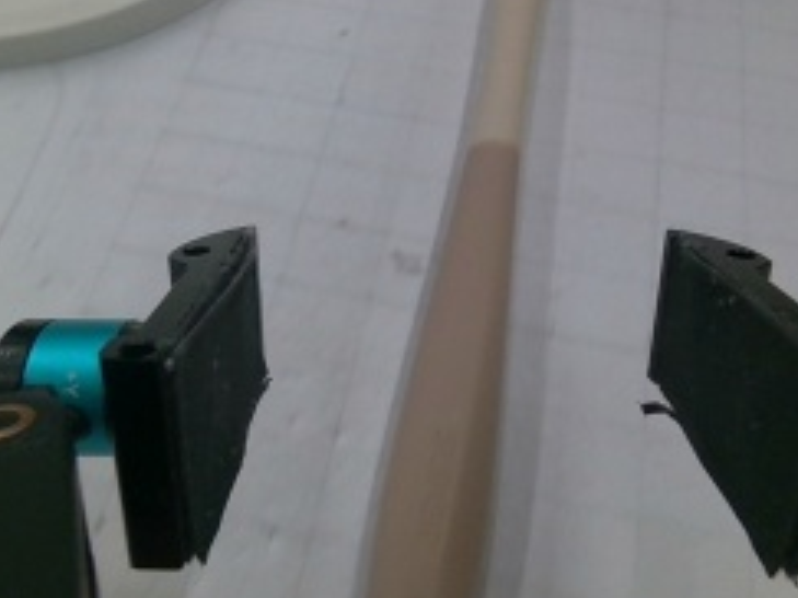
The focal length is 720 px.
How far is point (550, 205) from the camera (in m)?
0.20
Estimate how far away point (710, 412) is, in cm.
9.2
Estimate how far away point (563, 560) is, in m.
0.16
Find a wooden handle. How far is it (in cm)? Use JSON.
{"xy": [435, 481], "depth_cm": 14.9}
